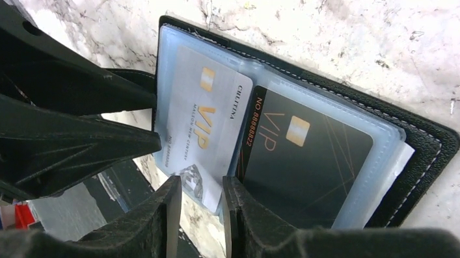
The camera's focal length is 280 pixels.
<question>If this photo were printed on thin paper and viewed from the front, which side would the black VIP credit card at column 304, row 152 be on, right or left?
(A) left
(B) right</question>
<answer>(B) right</answer>
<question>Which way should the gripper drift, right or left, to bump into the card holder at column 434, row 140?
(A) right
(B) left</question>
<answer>(A) right</answer>
